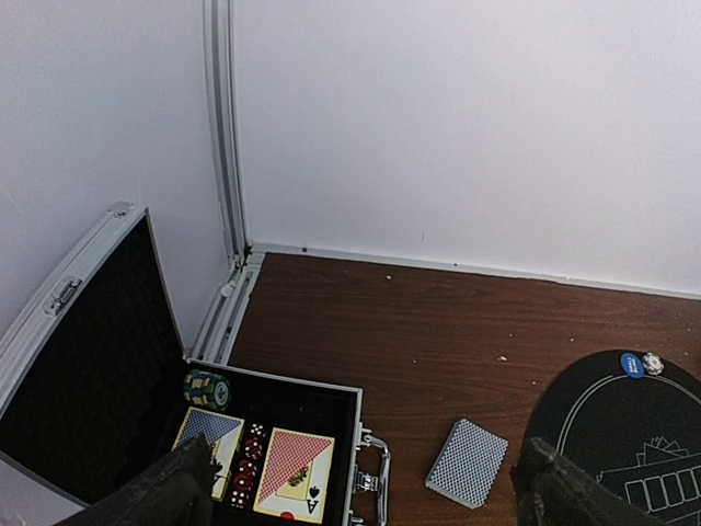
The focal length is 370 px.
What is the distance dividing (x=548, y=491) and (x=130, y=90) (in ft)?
1.294

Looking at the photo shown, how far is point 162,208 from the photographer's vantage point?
0.372 m

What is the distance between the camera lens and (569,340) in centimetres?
50.2

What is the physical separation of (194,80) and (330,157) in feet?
0.731

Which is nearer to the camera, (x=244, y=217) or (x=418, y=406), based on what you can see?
(x=418, y=406)

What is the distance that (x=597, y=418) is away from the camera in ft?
1.300

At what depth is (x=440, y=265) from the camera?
0.611 metres

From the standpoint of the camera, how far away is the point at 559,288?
1.946 feet

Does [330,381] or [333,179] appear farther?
[333,179]

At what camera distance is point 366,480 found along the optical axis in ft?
1.034

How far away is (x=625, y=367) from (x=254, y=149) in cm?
66.4

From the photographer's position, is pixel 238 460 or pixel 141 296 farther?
pixel 238 460

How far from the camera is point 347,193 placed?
1.825 ft

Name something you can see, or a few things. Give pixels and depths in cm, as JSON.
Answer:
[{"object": "open case", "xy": [274, 386], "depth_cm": 38.5}]

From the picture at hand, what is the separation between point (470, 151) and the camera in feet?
1.628

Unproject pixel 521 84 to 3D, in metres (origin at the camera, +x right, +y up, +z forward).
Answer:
(0.221, 0.257, 0.425)

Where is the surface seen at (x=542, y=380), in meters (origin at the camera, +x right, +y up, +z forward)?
(0.249, -0.146, 0.445)

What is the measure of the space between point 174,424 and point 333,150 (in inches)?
16.20
